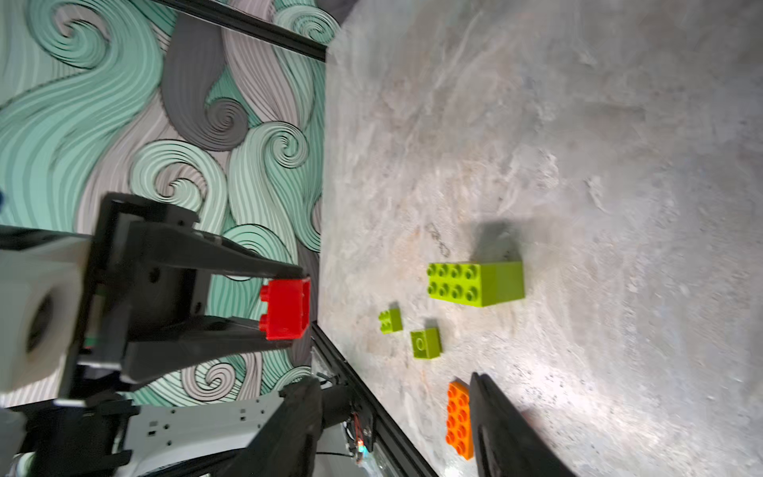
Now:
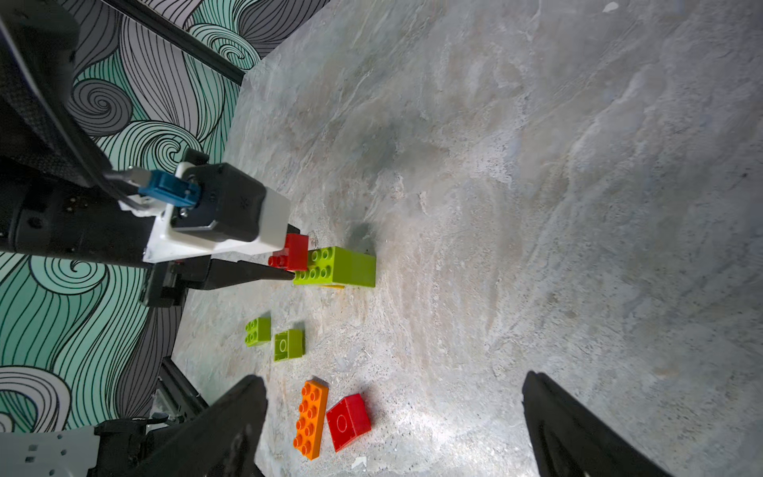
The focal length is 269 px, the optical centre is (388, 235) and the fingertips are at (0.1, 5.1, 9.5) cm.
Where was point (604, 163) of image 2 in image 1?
out of view
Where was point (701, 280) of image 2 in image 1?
out of view
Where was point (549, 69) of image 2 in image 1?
out of view
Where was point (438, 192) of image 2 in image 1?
[625, 178]
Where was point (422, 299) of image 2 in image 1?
[605, 326]
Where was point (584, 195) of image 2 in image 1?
out of view
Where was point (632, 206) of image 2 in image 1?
out of view
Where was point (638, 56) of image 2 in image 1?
out of view
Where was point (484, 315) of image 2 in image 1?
[737, 373]
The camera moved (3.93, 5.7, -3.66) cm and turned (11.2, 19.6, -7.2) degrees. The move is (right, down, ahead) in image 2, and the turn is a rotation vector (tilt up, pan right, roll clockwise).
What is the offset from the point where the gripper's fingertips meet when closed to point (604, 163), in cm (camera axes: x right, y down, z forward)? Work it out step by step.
Match in image 1: out of view, so can't triangulate
Estimated depth ≈ 17.6 cm
Right of the camera ≈ 14.2 cm
Down from the camera ≈ -4.4 cm
From the fingertips = (right, down, depth) - fingertips = (14.2, -4.4, 17.6) - (0.1, 5.1, 9.5) = (14.1, -9.5, 8.1) cm
Is that point where the fingertips would close? no
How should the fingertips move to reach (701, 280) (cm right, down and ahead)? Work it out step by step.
Match in image 1: out of view, so can't triangulate
Estimated depth ≈ 14.1 cm
Right of the camera ≈ 16.5 cm
Down from the camera ≈ 2.2 cm
From the fingertips = (right, down, depth) - fingertips = (16.5, 2.2, 14.1) - (0.1, 5.1, 9.5) = (16.4, -2.9, 4.6) cm
Is that point where the fingertips would close? no
